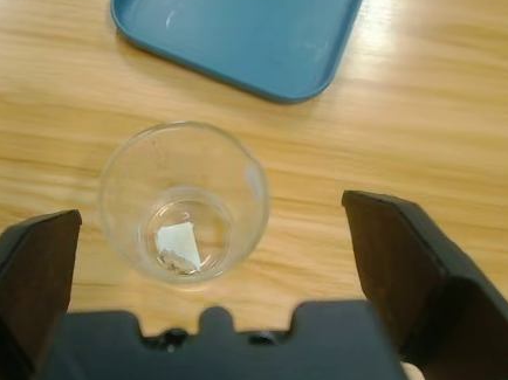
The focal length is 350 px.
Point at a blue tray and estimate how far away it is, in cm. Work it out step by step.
Position in the image: (254, 9)
Endpoints: (114, 17), (354, 17)
Apparent span = 354 - 114 = 240 px
Actual span ≈ 18.3 cm
Distance = focal length × actual span / apparent span = 350 × 18.3 / 240 = 26.7 cm
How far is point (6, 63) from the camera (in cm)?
25.2
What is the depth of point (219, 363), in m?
0.05
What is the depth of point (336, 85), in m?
0.26
